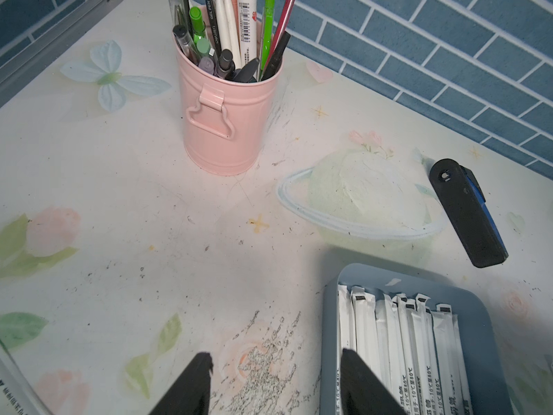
[request] How far into the scene is the surface at (x=24, y=169), counting from the camera (centimeters)? Just the number.
[reply] 22.4
[request] Has the surface at (x=464, y=299) got more than 10 centimetres of space between it and the camera? Reply YES or NO.
[reply] YES
[request] Less than 8.1 centimetres between the lens and the surface at (x=115, y=317)? Reply YES or NO.
[reply] NO
[request] Camera-wise, the surface at (x=502, y=290) or the surface at (x=116, y=310), which is closer?
[reply] surface at (x=116, y=310)
